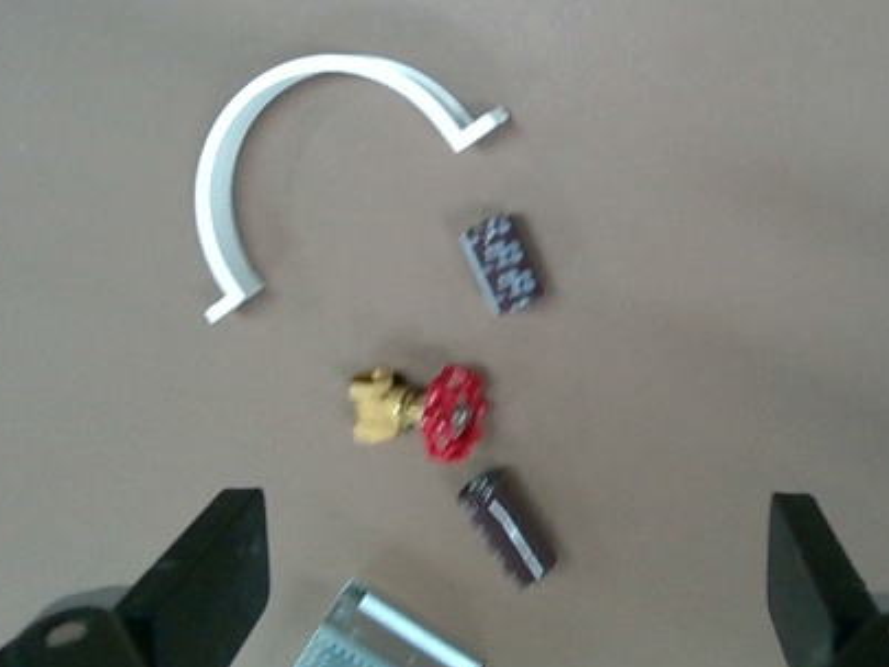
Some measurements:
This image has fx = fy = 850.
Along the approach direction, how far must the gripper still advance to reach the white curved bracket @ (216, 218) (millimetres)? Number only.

303

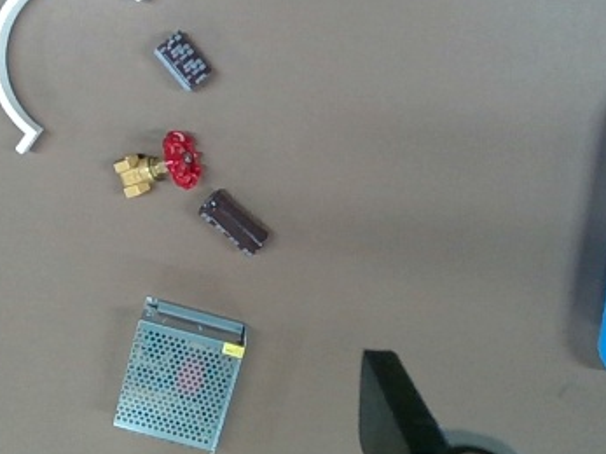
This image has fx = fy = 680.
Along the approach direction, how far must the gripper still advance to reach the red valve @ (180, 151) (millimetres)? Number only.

419

